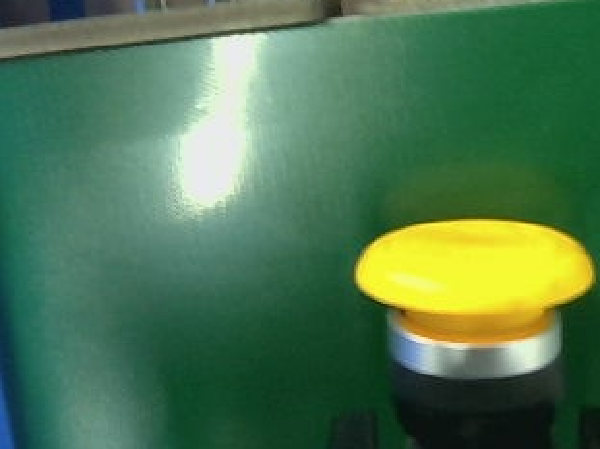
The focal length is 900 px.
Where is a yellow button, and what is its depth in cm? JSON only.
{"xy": [467, 277], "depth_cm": 14.0}
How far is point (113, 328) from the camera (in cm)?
17.5
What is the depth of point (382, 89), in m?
0.161
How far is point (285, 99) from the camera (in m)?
0.163
